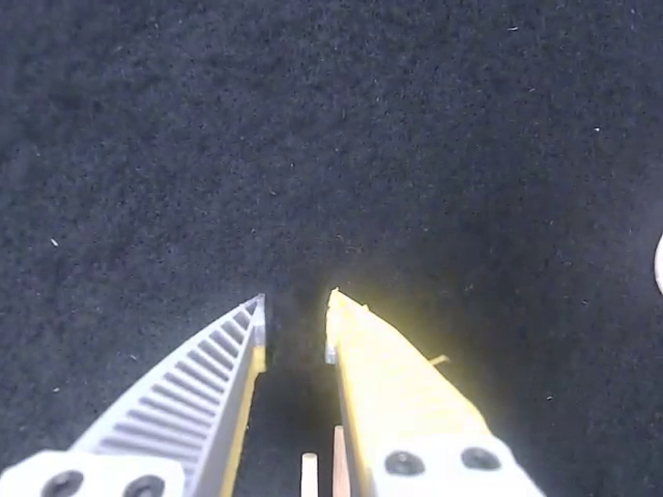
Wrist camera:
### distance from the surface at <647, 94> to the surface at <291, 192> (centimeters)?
13.8

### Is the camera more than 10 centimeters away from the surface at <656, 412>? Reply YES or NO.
YES

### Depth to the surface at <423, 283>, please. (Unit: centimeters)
15.6

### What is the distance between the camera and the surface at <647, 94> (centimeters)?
17.4

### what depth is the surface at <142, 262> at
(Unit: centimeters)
14.2

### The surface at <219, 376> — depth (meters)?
0.097

